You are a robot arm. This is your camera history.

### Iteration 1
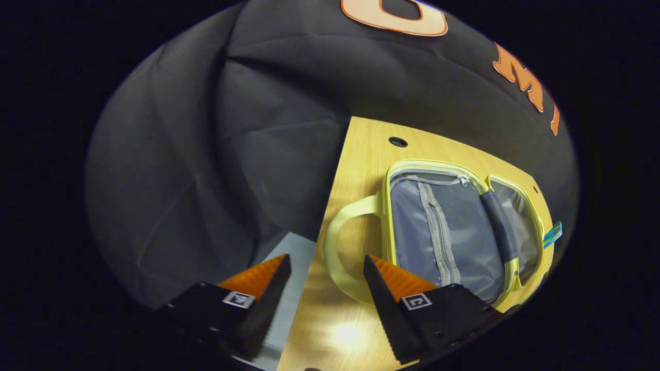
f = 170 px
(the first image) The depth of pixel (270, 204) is 24.8 inches.

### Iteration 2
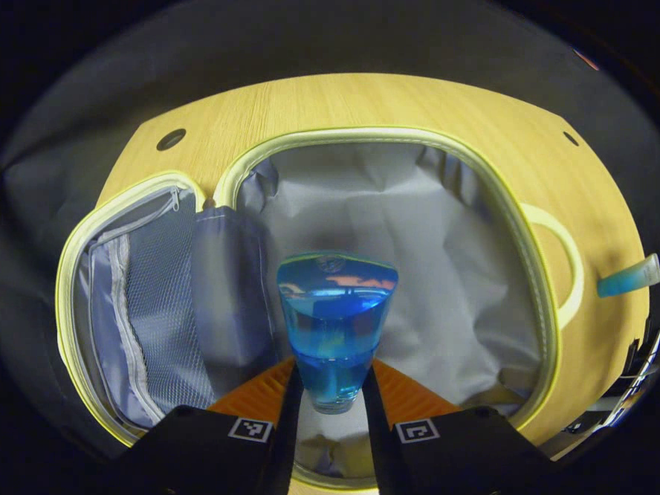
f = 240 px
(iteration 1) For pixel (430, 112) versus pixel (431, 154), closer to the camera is pixel (431, 154).

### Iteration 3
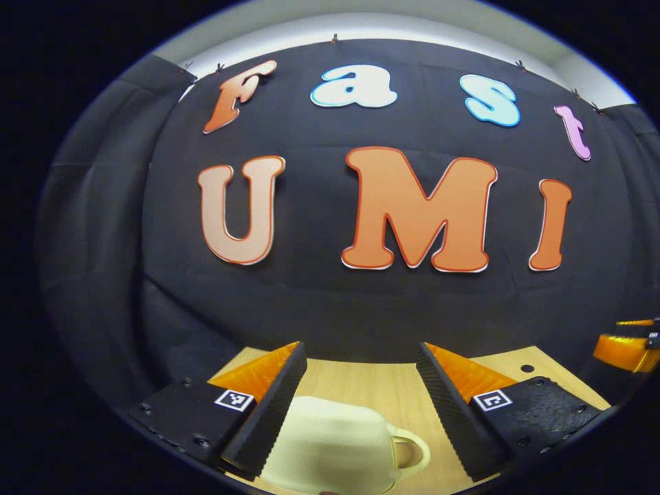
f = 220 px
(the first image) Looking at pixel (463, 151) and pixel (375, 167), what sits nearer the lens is pixel (375, 167).
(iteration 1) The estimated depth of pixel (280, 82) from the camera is 14.8 inches.
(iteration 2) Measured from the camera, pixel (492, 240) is 6.9 inches away.
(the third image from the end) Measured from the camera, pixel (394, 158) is 12.3 inches away.
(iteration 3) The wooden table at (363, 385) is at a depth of 18.9 inches.
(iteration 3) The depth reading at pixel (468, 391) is 2.5 inches.
